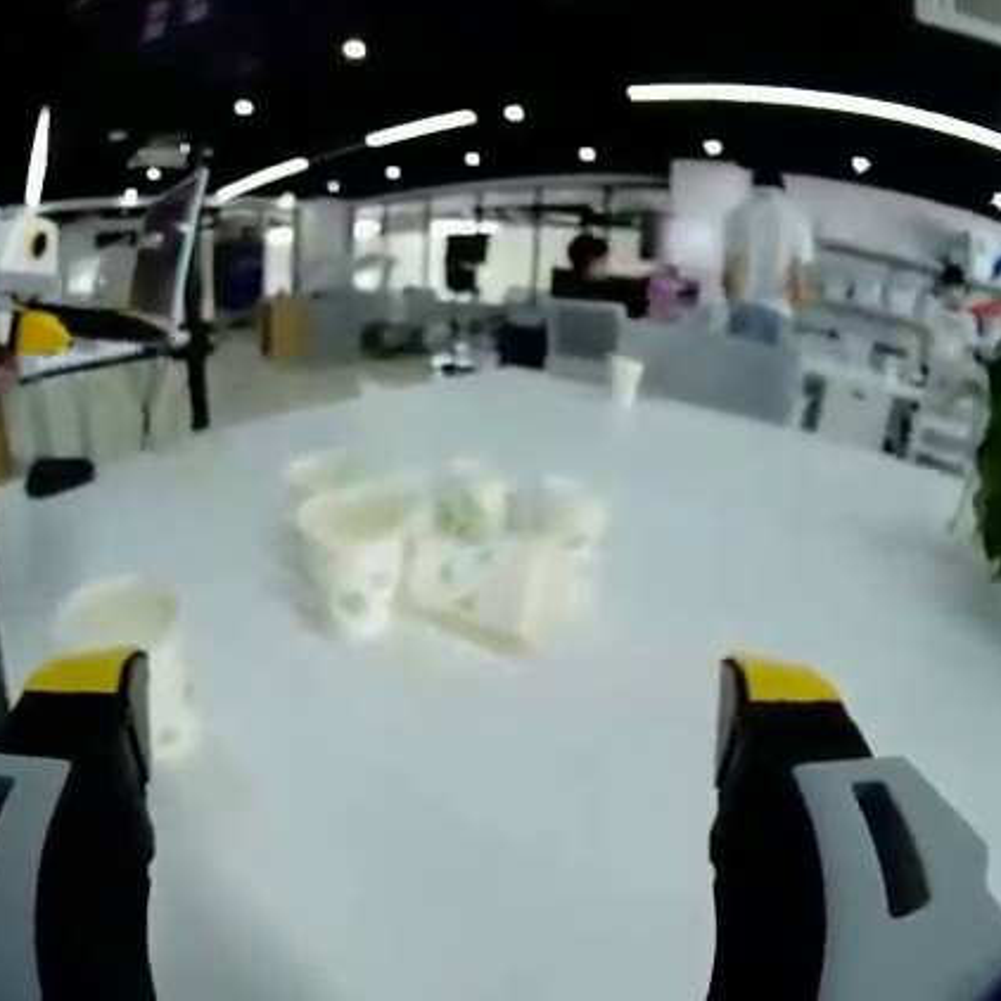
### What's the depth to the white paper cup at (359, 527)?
326 mm

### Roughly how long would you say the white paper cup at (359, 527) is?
98 mm

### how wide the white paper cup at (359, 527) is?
64 mm

